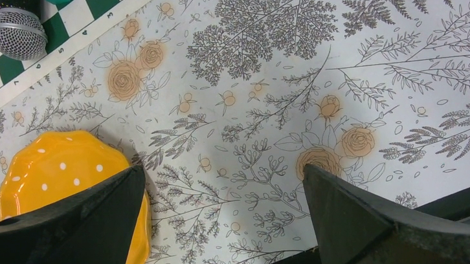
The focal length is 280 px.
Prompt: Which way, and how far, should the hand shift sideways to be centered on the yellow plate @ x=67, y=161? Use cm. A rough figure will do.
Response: My estimate is 18 cm to the left.

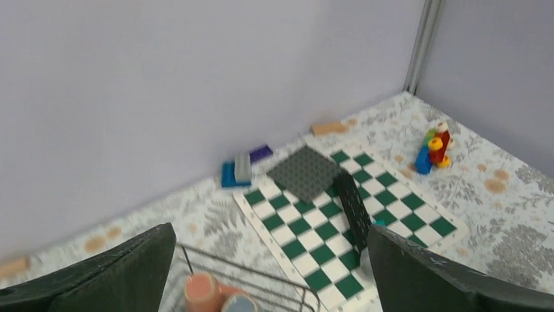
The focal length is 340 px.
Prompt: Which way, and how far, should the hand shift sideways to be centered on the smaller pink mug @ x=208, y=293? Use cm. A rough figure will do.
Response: My estimate is 8 cm to the left.

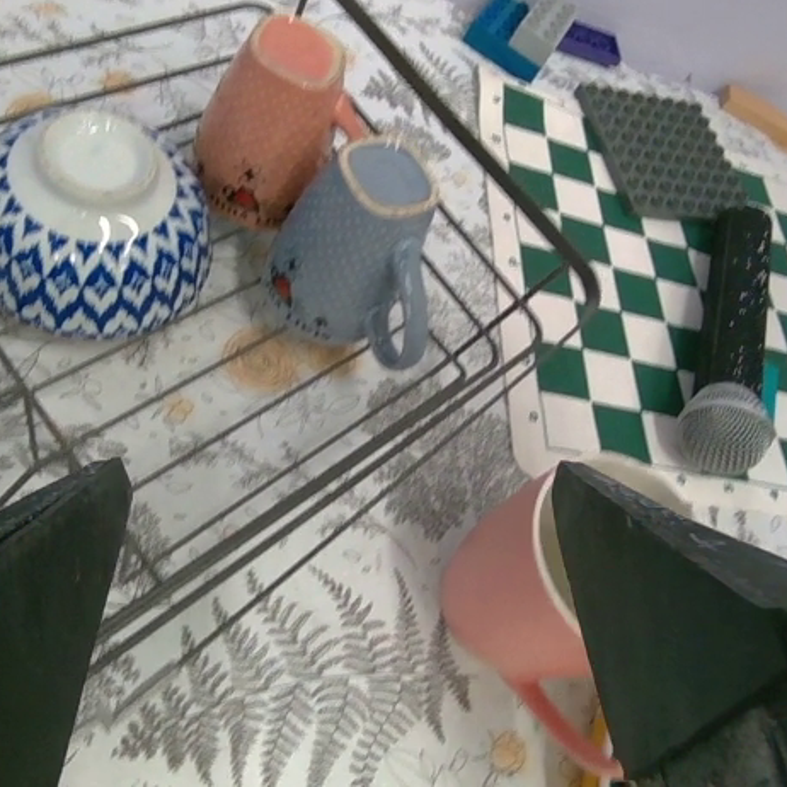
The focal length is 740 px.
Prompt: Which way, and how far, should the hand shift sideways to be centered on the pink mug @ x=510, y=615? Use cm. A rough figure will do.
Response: My estimate is 7 cm to the right.

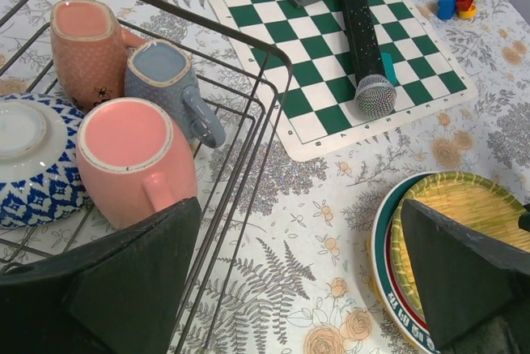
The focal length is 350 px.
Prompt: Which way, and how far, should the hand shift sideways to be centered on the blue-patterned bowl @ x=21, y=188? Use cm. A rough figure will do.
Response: My estimate is 20 cm to the left.

